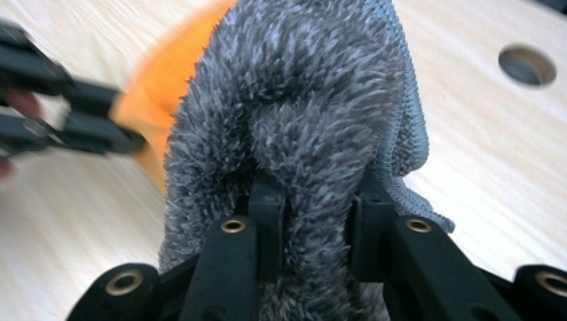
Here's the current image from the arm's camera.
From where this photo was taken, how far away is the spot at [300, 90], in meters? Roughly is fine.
The camera is 0.08 meters from the spot at [300, 90].
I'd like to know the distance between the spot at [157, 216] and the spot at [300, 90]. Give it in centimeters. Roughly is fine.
Estimated: 17 centimeters.
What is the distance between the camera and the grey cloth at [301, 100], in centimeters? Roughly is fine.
That's 8 centimeters.
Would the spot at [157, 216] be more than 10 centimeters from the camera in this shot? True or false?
true
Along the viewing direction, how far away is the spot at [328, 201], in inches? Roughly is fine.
That's 3 inches.
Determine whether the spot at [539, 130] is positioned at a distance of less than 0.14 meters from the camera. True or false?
false
